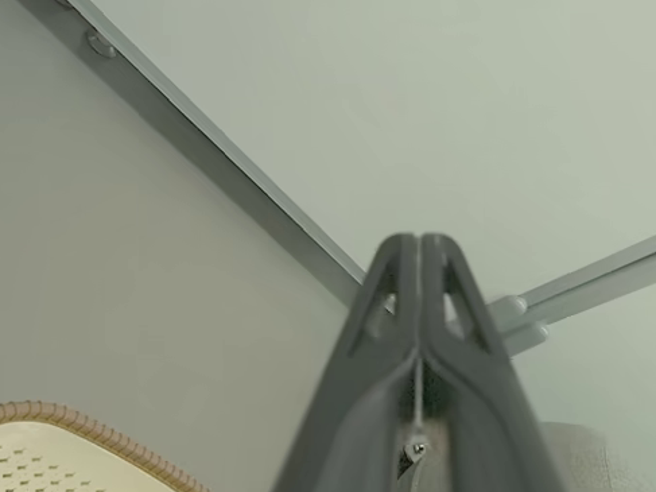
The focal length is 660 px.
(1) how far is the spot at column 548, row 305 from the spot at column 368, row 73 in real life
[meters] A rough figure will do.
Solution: 0.43 metres
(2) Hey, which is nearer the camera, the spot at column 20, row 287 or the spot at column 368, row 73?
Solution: the spot at column 20, row 287
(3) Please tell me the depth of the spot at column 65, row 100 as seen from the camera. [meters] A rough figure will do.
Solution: 0.73 metres
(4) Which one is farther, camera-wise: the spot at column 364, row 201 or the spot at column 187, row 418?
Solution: the spot at column 364, row 201
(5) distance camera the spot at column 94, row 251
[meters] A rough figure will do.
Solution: 0.68 metres
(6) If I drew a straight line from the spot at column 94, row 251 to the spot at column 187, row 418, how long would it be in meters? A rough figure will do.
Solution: 0.19 metres
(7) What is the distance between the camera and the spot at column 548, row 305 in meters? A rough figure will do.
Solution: 0.90 metres
